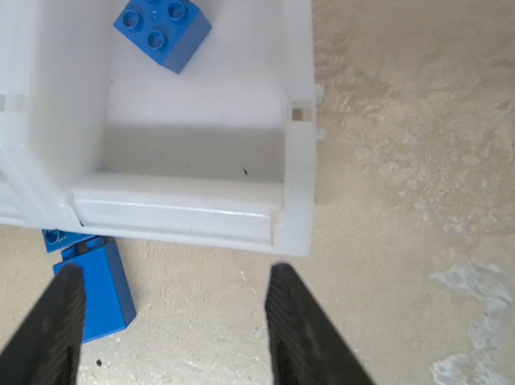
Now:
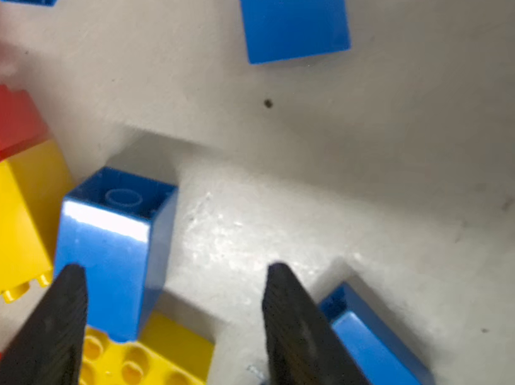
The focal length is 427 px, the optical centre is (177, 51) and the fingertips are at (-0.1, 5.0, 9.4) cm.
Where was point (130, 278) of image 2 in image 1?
out of view
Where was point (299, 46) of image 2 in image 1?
[99, 330]
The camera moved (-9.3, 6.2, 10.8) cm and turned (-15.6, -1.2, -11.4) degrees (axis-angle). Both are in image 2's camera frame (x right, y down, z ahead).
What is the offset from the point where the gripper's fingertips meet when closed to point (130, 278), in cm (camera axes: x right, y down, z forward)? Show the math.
In image 1: out of view, so can't triangulate
Depth ≈ 13.6 cm
Right of the camera ≈ -1.5 cm
Down from the camera ≈ 6.8 cm
From the fingertips = (right, down, depth) - fingertips = (-1.5, 6.8, 13.6) - (-0.1, 5.0, 9.4) = (-1.4, 1.8, 4.2) cm
Is that point where the fingertips would close? no
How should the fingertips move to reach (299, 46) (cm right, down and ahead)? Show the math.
In image 1: (99, 330)
Lens distortion: small
Corrected for the turn = (99, 330) rotated by (15.6, 1.2, 11.4) degrees = (80, 169)
Shift in x = 80 - 299 = -219 px
Pixels from centre = 80 - 177 = -97 px
Depth = (focal length · move right - pixels from centre · move ahead) / shift = (427 · (-9.3) - (-97) · 10.8) / (-219) = (-3971.1 - (-1047.6)) / (-219) = -2923.5 / (-219) = 13.3 cm
Right of the camera = (x - centre x) · depth / focal length = (299 - 177) · 13.3 / 427 = 3.8 cm
Down from the camera = (y - centre y) · depth / focal length = (46 - 51) · 13.3 / 427 = -0.2 cm
From the fingertips = (right, down, depth) - fingertips = (3.8, -0.2, 13.3) - (-0.1, 5.0, 9.4) = (3.9, -5.2, 3.9) cm
Is that point where the fingertips would close? no
